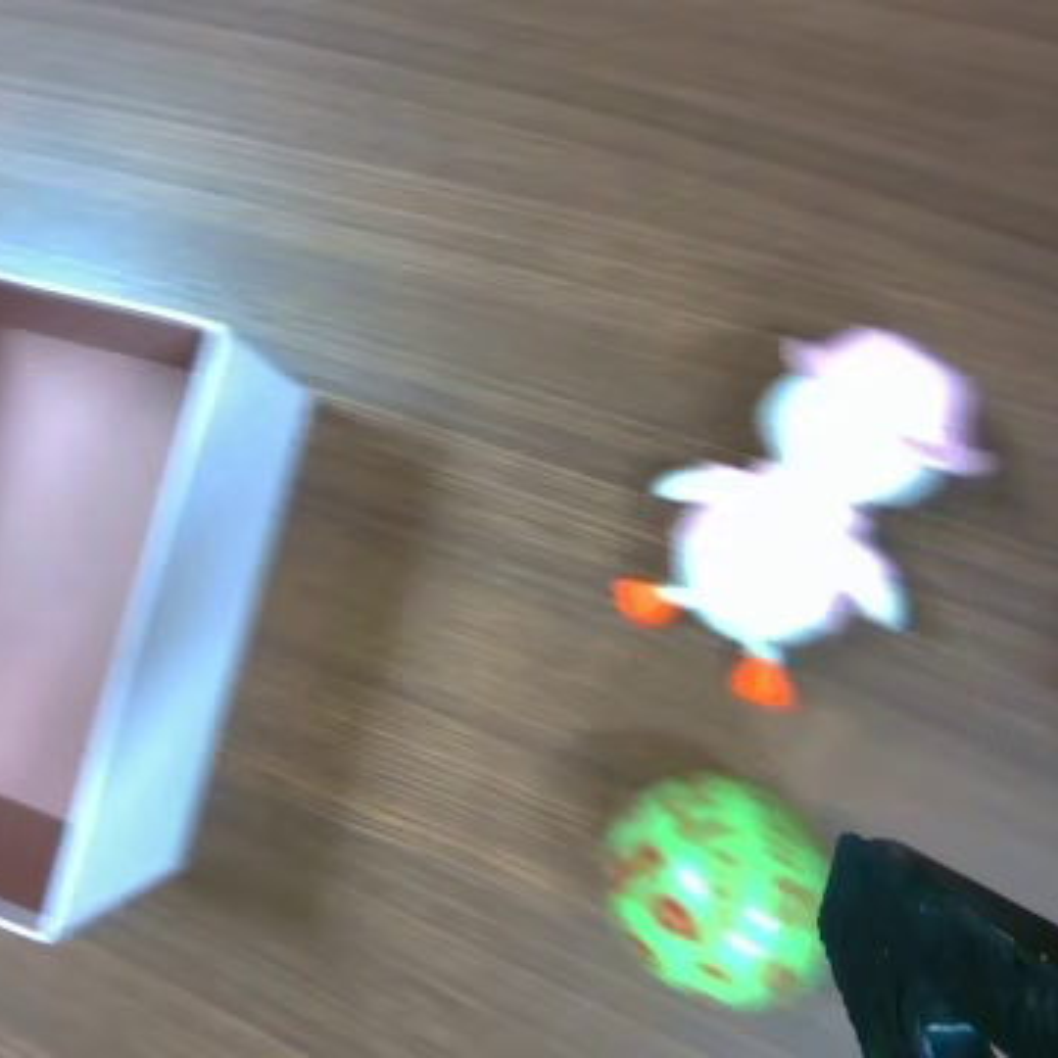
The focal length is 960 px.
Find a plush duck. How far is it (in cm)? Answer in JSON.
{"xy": [777, 562], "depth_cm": 29.1}
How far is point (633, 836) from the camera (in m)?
0.28
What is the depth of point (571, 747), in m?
0.34
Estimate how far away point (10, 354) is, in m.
0.40
